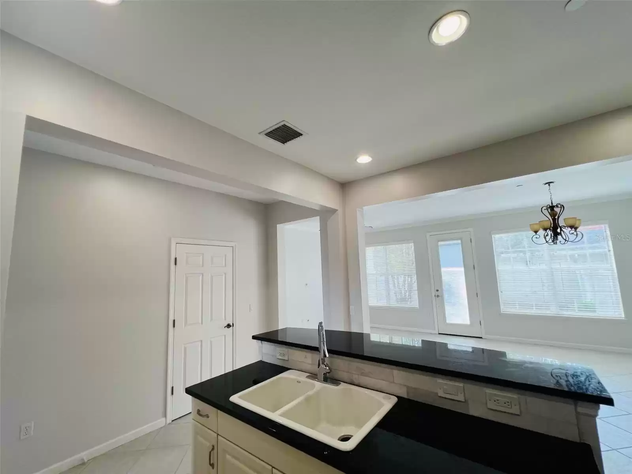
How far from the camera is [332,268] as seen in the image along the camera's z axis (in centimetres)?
314

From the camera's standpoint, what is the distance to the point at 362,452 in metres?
0.95

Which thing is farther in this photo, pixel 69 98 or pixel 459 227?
pixel 459 227

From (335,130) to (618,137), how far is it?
201cm

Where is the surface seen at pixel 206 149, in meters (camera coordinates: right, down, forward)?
(-0.79, -0.63, 1.92)

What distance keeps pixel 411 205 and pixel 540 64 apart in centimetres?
317

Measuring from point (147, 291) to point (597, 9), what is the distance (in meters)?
3.83

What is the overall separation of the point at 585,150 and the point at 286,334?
2.66 metres

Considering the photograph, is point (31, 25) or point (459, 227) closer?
point (31, 25)

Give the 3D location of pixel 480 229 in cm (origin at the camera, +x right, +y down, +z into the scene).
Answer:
(348, -16, 561)

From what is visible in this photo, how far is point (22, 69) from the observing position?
1.22 m

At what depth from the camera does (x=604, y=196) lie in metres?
4.49

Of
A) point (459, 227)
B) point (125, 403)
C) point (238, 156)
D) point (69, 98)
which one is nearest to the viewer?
point (69, 98)

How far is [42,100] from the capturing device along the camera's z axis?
1264mm

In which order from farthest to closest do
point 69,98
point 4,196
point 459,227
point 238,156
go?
point 459,227 > point 238,156 > point 69,98 > point 4,196

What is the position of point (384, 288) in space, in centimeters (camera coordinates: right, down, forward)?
(177, 132, 687)

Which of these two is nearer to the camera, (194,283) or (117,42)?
(117,42)

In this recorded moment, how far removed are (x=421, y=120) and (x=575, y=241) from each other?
4.84 meters

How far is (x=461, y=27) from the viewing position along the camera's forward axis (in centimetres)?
122

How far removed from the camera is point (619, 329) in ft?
14.3

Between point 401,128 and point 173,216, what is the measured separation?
8.78 feet

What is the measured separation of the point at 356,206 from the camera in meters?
3.14

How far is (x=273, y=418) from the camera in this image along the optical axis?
1188mm
